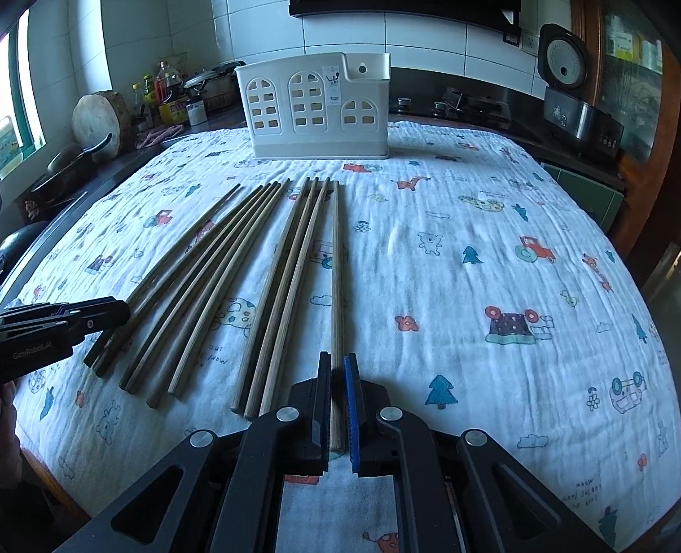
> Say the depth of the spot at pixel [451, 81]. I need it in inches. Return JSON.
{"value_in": 33.6}
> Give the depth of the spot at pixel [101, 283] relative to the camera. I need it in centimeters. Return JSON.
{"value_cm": 19.1}
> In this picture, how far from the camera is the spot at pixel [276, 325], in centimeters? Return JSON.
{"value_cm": 15.1}
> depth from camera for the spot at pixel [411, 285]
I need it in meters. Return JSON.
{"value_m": 0.173}
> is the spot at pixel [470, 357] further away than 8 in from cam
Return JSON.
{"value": false}
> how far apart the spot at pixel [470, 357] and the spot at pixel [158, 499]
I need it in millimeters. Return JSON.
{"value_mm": 148}
